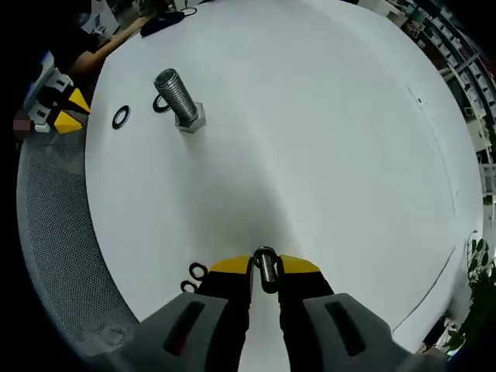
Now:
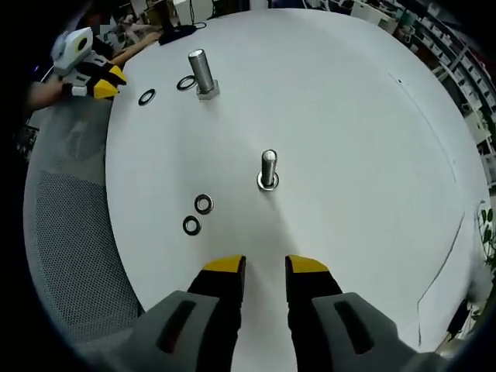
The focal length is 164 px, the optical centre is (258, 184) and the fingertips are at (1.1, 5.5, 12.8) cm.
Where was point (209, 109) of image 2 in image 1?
[194, 145]
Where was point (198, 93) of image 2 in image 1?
[177, 124]
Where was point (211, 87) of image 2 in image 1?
[194, 117]
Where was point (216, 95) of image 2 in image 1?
[202, 126]
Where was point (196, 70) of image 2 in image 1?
[171, 99]
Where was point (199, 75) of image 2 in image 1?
[176, 104]
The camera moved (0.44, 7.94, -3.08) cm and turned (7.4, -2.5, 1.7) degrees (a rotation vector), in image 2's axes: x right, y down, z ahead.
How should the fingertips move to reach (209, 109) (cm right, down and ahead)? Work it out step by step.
In image 1: (194, 145)
Lens distortion: too large to triangulate
Estimated depth ≈ 18.1 cm
Right of the camera ≈ -6.0 cm
Down from the camera ≈ -9.2 cm
Offset = (right, down, depth) − fingertips = (-6.0, -9.2, 18.1) − (1.1, 5.5, 12.8) = (-7.1, -14.7, 5.3) cm
If I closed now, would that point be between the fingertips? no
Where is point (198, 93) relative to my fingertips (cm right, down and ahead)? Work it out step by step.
In image 1: (177, 124)
Lens distortion: too large to triangulate
Estimated depth ≈ 17.7 cm
Right of the camera ≈ -7.7 cm
Down from the camera ≈ -11.7 cm
Offset = (right, down, depth) − fingertips = (-7.7, -11.7, 17.7) − (1.1, 5.5, 12.8) = (-8.8, -17.2, 4.9) cm
If I closed now, would that point be between the fingertips? no
